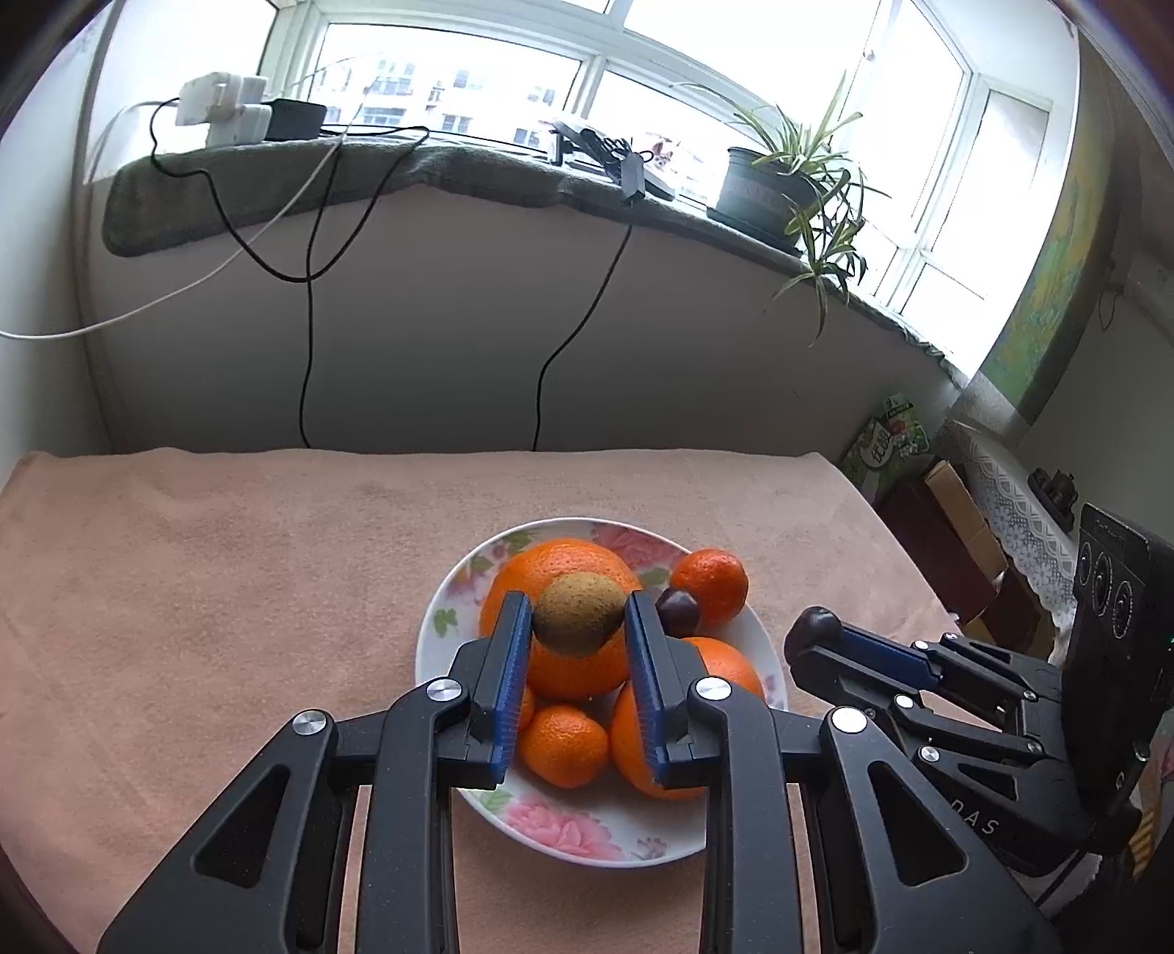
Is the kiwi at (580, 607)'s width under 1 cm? No.
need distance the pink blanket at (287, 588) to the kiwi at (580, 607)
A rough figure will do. 17 cm.
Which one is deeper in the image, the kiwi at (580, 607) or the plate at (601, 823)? The plate.
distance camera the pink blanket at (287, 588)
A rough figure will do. 19 cm.
